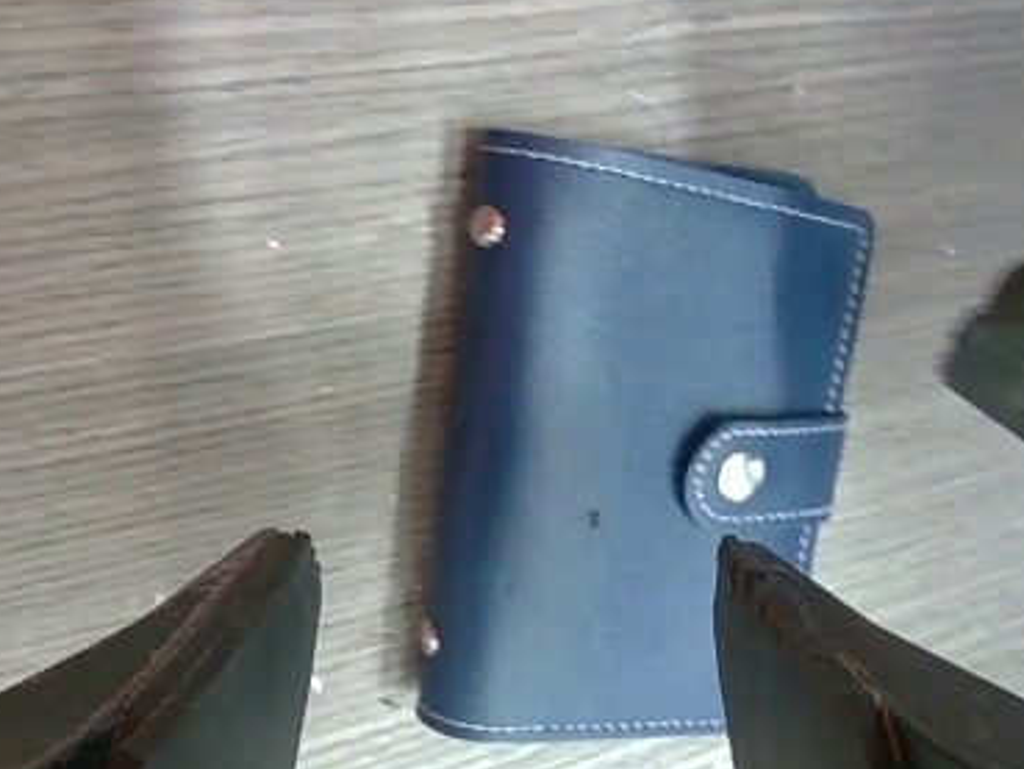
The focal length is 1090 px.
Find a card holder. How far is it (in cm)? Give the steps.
Position in the image: (659, 309)
Endpoints: (597, 737), (678, 162)
Size in pixels = √((678 - 597)² + (737 - 162)²) = 581 px
Real size ≈ 10.6 cm
Depth = focal length × real size / size in pixels = 1090 × 10.6 / 581 = 19.9 cm
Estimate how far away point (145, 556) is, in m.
0.179
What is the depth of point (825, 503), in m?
0.216
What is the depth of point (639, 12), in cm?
19.6
